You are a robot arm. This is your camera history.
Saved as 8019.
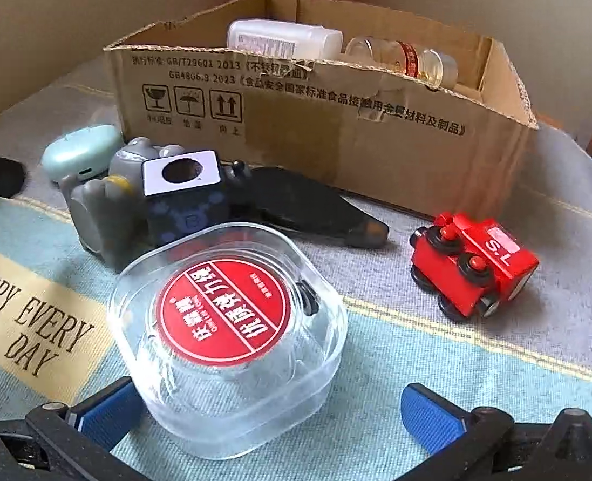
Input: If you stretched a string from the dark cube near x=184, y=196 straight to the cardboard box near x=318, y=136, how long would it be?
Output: 87 millimetres.
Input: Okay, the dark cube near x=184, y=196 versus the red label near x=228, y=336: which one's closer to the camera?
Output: The red label.
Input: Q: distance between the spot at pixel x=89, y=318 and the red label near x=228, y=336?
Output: 87 millimetres.
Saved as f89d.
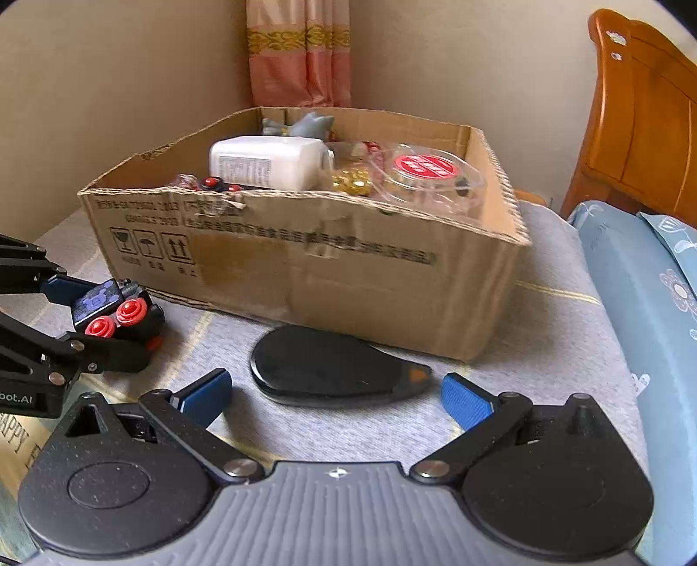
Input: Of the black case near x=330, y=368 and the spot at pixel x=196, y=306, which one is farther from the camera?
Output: The spot at pixel x=196, y=306.
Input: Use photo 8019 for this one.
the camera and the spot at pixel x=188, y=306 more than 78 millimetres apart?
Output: Yep.
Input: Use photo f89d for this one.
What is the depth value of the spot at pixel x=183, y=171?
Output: 244 millimetres.
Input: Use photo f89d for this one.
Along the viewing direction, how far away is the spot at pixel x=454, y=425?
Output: 136 millimetres.
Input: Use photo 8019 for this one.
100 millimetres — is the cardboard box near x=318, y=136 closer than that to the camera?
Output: Nope.
